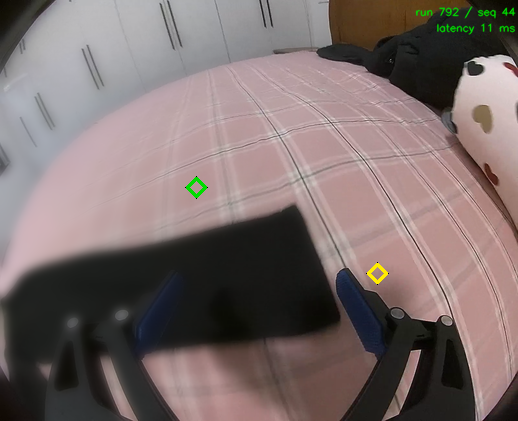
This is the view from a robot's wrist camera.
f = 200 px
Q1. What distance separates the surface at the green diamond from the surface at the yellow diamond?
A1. Approximately 21.0 cm

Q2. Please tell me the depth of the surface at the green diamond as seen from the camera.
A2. Approximately 23.1 cm

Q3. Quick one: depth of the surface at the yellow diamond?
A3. Approximately 14.1 cm

